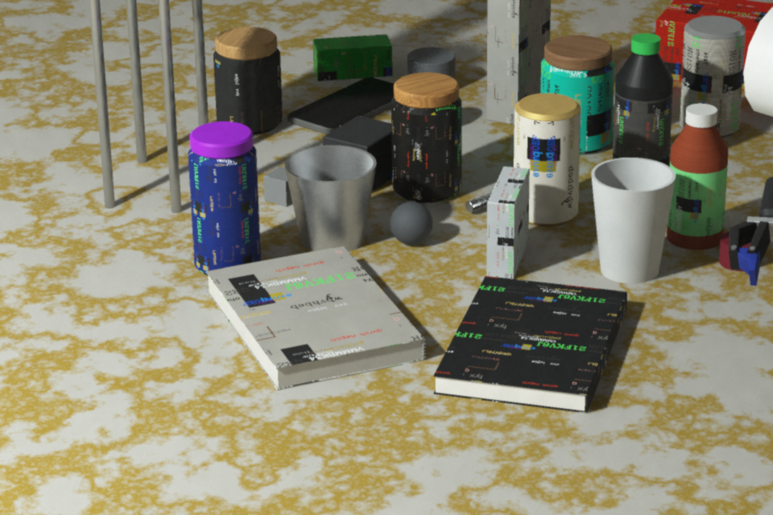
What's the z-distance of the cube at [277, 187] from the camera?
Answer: It's about 2.29 m away.
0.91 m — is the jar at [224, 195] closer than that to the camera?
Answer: No
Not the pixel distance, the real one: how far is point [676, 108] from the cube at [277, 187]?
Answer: Looks like 0.51 m.
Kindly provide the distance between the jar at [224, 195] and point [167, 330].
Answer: My estimate is 0.14 m.
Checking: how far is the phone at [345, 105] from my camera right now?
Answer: 2.52 m.
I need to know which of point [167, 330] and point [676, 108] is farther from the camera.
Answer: It's point [676, 108].
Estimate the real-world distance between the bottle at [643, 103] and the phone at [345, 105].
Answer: Approximately 0.38 m.
